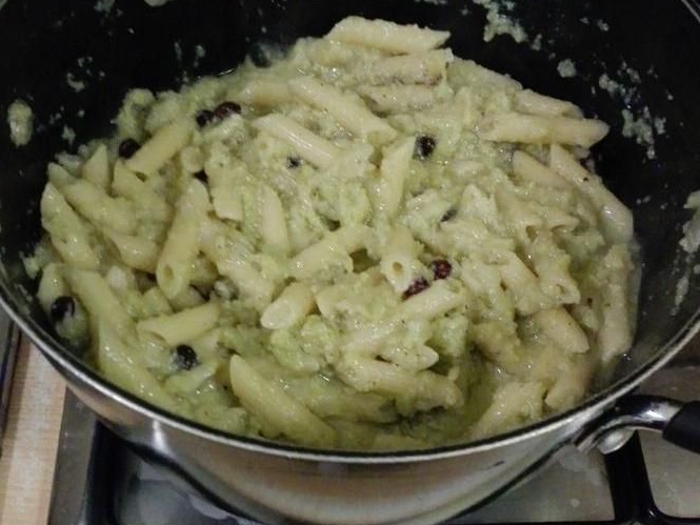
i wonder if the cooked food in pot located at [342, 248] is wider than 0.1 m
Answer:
yes
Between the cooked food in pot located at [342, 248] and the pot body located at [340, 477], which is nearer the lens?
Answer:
The pot body is the nearer one.
